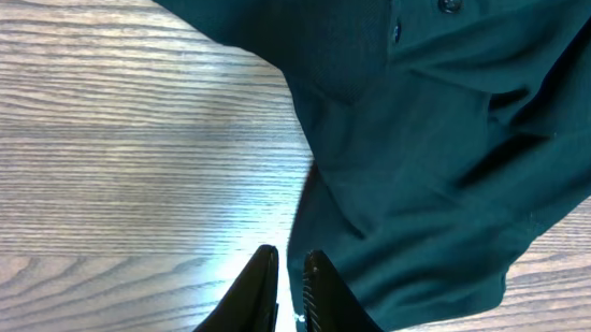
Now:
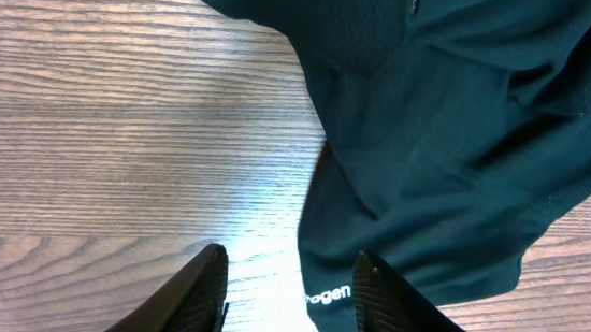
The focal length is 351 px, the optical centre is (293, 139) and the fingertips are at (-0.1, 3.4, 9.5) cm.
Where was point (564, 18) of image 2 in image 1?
[538, 45]
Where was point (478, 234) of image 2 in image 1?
[463, 252]
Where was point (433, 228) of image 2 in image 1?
[419, 246]
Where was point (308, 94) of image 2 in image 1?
[296, 115]
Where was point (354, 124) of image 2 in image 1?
[340, 145]
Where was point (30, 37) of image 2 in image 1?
[24, 60]
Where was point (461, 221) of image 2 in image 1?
[446, 239]
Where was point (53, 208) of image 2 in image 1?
[42, 229]
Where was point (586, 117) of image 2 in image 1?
[559, 137]
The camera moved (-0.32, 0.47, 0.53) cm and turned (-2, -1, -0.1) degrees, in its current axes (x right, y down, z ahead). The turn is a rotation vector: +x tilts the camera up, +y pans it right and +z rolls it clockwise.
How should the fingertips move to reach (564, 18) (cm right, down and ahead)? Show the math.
Match in image 1: (538, 45)
Lens distortion: small
With the camera's turn undone = (538, 45) rotated by (2, 1, 0.1) degrees = (550, 31)
Parallax in x = 550 − 564 = -14 px
Pixels from centre = 550 − 293 = 257 px
Depth = (focal length × move right − pixels from centre × move ahead) ÷ parallax = (351 × (-0.32) − 257 × 0.53) ÷ (-14) = (-112.32 − 136.21) ÷ (-14) = -248.53 ÷ (-14) = 17.8 cm
Right of the camera ≈ 14.0 cm
Down from the camera ≈ -6.2 cm
Offset = (right, down, depth) − fingertips = (14.0, -6.2, 17.8) − (-0.1, 3.4, 9.5) = (14.1, -9.6, 8.3) cm
Between the fingers? no
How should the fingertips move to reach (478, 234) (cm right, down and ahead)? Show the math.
Match in image 1: (463, 252)
Lens distortion: small
With the camera's turn undone = (463, 252) rotated by (2, 1, 0.1) degrees = (469, 240)
Parallax in x = 469 − 478 = -9 px, too small to triangulate
Depth ≈ 22.3 cm
Right of the camera ≈ 11.9 cm
Down from the camera ≈ 6.1 cm
Offset = (right, down, depth) − fingertips = (11.9, 6.1, 22.3) − (-0.1, 3.4, 9.5) = (12.0, 2.7, 12.8) cm
Between the fingers? no
